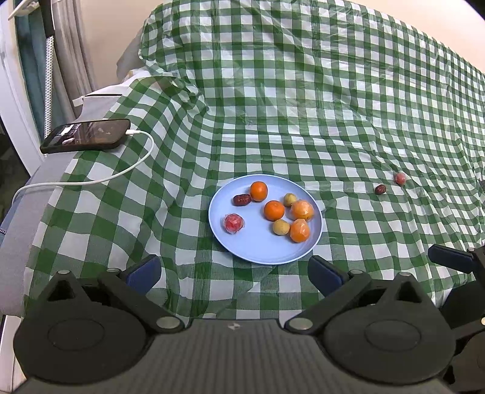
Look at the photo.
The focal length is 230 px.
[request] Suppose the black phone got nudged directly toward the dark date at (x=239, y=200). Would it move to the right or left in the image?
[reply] Right
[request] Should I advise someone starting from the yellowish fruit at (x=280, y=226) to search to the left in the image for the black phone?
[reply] Yes
